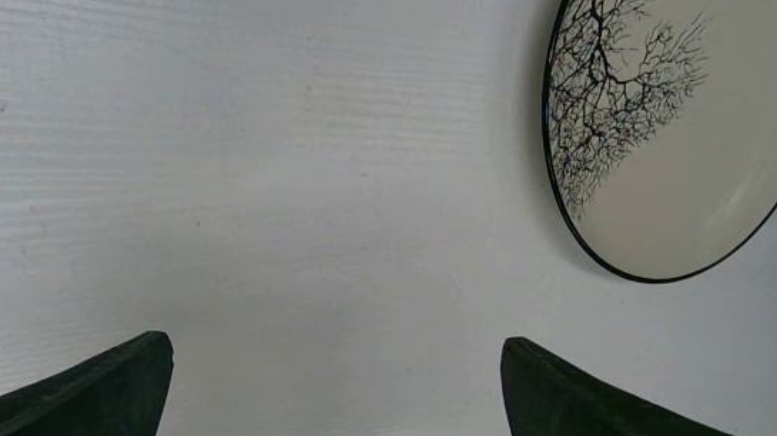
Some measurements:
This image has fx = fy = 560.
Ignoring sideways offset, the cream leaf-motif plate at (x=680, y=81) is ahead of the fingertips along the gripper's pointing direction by 19.7 cm.
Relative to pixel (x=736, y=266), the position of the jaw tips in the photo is lower.
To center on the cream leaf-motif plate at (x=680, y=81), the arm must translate right.
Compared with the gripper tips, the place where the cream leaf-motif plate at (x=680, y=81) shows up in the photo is higher.
